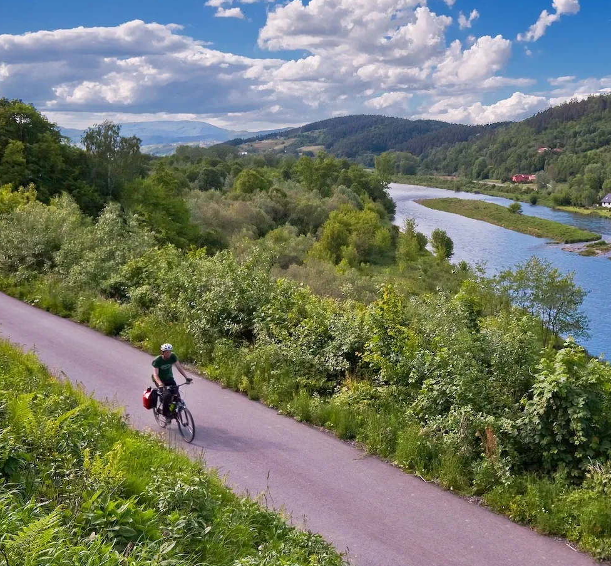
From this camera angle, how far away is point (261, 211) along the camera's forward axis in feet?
208

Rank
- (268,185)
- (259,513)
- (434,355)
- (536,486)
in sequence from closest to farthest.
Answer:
(259,513) → (536,486) → (434,355) → (268,185)

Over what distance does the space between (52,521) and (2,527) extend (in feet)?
1.22

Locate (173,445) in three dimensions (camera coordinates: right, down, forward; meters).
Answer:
(-2.08, 2.56, 8.57)

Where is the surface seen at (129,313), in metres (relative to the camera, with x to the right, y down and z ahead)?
(-4.78, 0.82, 14.74)

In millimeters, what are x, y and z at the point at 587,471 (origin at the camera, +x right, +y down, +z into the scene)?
(3737, 2488, 7271)

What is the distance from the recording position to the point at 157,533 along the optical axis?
4515 millimetres

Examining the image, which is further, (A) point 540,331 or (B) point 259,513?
(A) point 540,331

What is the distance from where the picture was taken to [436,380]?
9.04 metres

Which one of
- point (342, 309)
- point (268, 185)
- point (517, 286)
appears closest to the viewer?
point (342, 309)

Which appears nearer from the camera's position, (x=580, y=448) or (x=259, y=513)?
(x=259, y=513)

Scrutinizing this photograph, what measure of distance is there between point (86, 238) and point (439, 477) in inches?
615

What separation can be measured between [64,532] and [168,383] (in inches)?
202

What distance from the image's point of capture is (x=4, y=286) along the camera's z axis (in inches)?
723

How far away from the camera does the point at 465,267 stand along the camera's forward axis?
198 feet

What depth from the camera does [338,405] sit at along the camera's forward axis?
381 inches

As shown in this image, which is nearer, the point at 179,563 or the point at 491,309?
the point at 179,563

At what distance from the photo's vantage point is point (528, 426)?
301 inches

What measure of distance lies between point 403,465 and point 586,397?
275cm

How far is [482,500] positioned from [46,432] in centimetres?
556

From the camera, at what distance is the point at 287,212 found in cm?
7034

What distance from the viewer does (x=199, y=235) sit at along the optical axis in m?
51.4

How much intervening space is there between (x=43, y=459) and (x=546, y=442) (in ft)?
20.6
